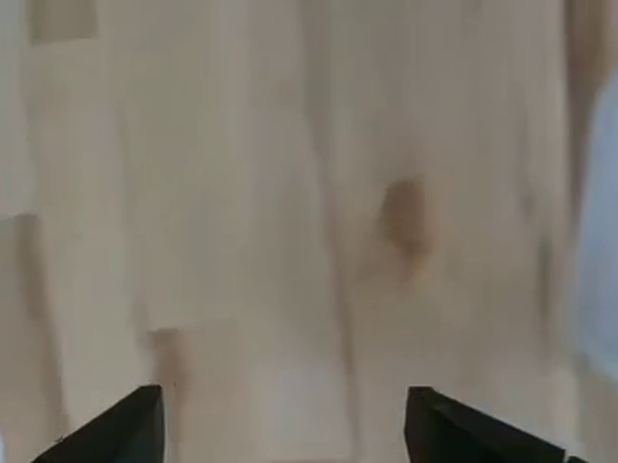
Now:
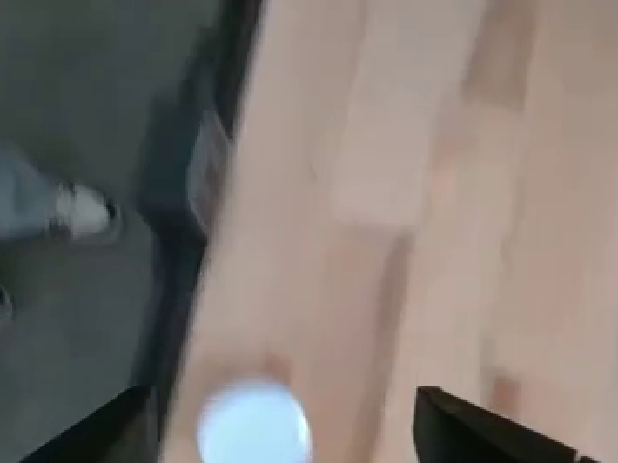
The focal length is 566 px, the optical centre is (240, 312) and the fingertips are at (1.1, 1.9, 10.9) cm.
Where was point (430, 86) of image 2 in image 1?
[0, 49]
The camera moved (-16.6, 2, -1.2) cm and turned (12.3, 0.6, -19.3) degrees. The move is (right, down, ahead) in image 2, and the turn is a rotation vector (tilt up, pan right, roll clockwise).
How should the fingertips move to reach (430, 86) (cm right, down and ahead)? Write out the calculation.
In image 1: (0, 49)
Lens distortion: small
Without the rotation = (0, 49) rotated by (-12.3, -0.6, 19.3) degrees = (87, 124)
Parallax in x = 87 − 430 = -343 px
Pixels from centre = 87 − 240 = -153 px
Depth = (focal length × move right − pixels from centre × move ahead) / parallax = (566 × (-16.6) − (-153) × (-1.2)) / (-343) = (-9395.6 − 183.6) / (-343) = -9579.2 / (-343) = 27.9 cm
Right of the camera = (x − centre x) × depth / focal length = (430 − 240) × 27.9 / 566 = 9.4 cm
Down from the camera = (y − centre y) × depth / focal length = (86 − 312) × 27.9 / 566 = -11.1 cm
Offset = (right, down, depth) − fingertips = (9.4, -11.1, 27.9) − (1.1, 1.9, 10.9) = (8.3, -13.0, 17.0) cm
Between the fingers? no
